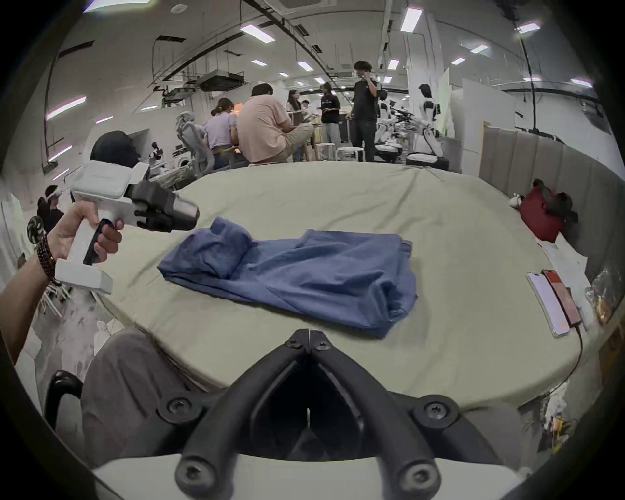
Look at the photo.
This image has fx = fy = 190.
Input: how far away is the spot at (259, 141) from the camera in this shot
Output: 51.7 inches
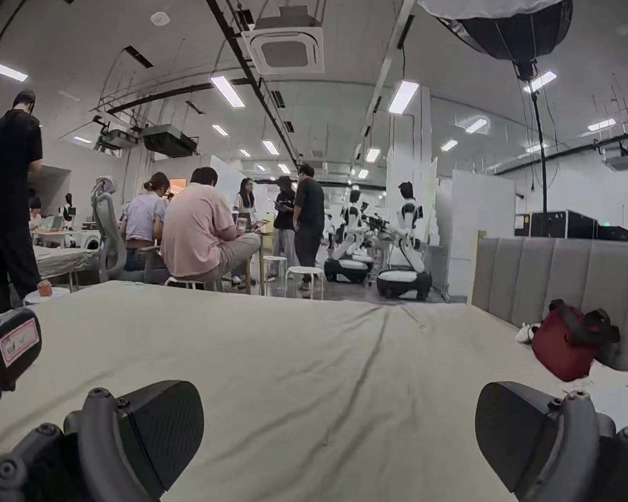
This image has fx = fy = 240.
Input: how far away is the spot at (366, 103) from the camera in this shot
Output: 233.3 inches
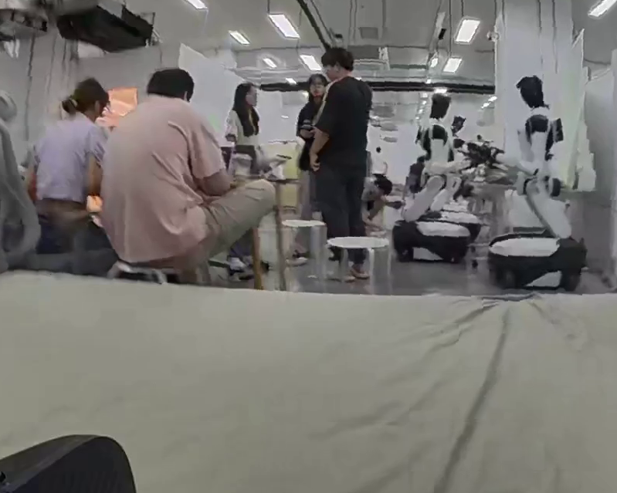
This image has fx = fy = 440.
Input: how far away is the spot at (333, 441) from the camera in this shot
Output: 18.5 inches
